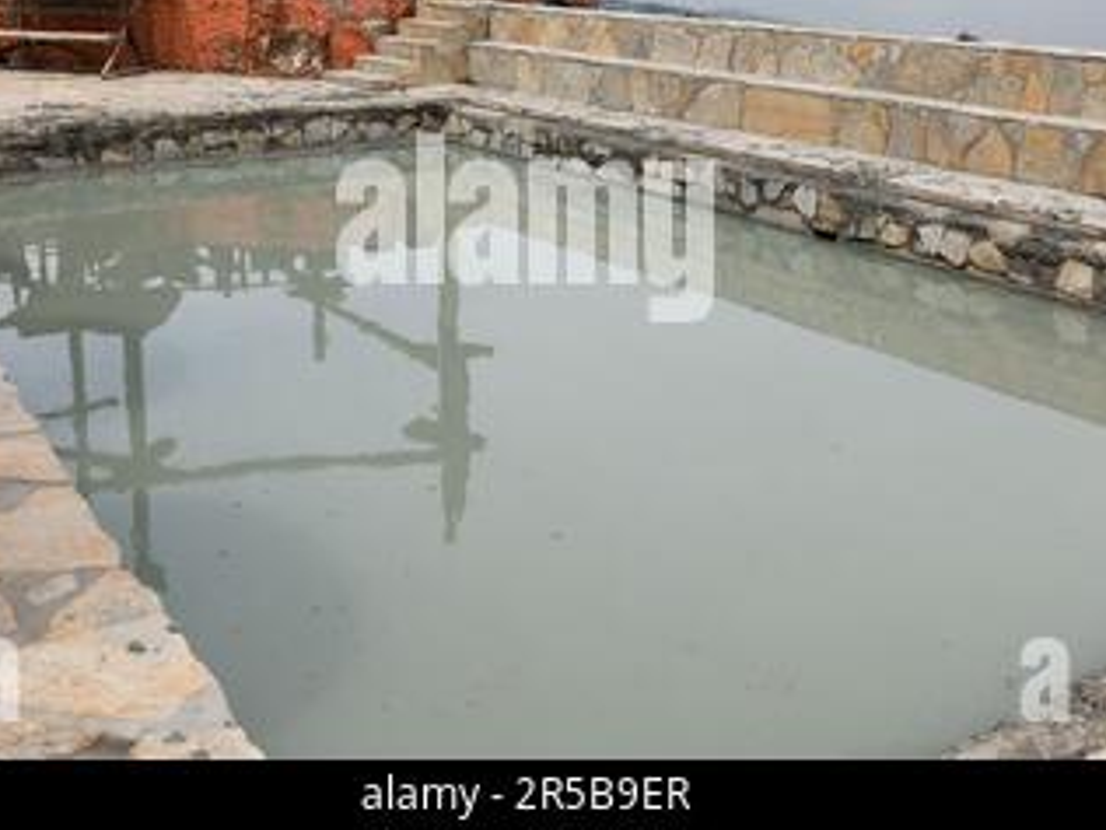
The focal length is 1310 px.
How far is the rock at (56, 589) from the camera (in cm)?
276.4
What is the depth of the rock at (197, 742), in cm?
222.5
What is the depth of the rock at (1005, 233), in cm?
633.2
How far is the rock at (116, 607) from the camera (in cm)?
269.1
